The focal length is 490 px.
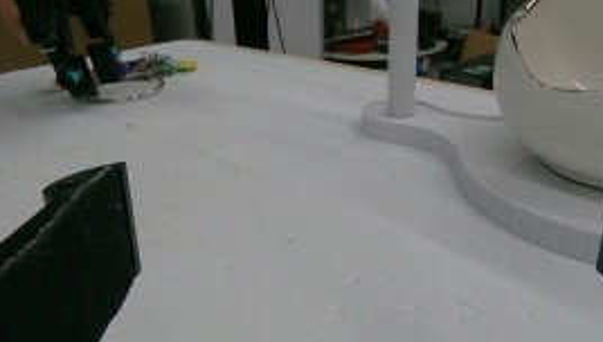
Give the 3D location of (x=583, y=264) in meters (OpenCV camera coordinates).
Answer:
(0.123, 0.041, 0.209)

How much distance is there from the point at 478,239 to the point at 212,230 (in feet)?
0.43

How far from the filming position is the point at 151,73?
0.54 metres

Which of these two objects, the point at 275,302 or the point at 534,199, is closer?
the point at 275,302

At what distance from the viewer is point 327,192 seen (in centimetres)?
28.2

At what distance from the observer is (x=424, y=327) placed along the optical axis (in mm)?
182

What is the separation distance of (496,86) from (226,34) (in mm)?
1630

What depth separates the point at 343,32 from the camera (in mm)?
3122

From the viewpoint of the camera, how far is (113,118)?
0.43m

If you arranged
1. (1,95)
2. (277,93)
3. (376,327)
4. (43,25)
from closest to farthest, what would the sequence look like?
(376,327) → (43,25) → (277,93) → (1,95)

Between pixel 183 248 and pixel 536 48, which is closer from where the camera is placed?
pixel 183 248

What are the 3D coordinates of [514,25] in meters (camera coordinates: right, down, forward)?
(0.116, -0.079, 0.262)

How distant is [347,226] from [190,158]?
13.9 centimetres

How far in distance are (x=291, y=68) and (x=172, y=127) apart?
0.680 ft

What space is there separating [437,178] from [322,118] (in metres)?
0.14

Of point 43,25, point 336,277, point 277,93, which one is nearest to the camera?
point 336,277

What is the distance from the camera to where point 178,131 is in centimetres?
38.9

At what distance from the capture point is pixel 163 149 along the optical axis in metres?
0.35

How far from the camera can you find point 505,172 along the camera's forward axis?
26.3 cm

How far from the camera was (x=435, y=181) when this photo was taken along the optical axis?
28.8cm

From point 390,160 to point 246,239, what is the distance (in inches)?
4.73

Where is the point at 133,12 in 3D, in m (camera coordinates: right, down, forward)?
(-0.692, -0.658, 2.025)

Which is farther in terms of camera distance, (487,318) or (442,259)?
(442,259)
